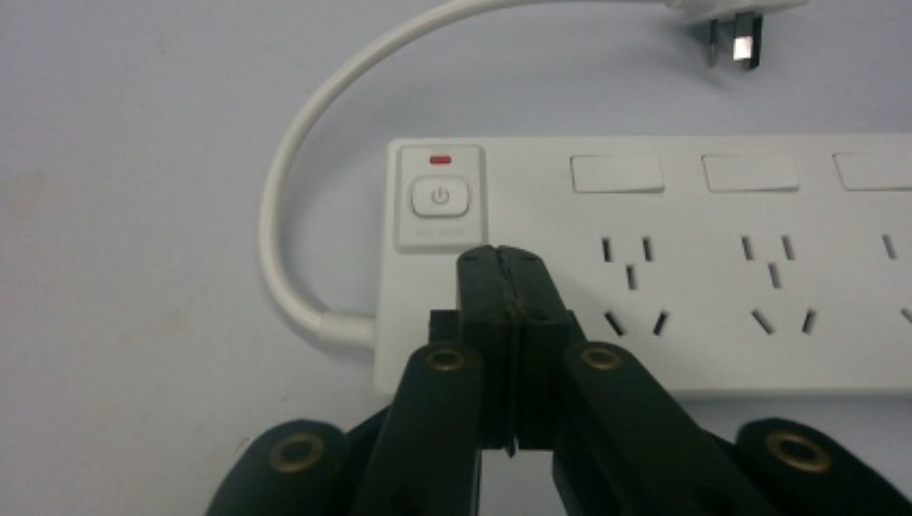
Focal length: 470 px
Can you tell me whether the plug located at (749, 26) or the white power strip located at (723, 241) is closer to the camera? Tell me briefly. Closer: the white power strip
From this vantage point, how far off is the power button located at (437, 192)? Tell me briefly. About 15.0 cm from the camera.
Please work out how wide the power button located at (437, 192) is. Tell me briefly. 1.8 cm
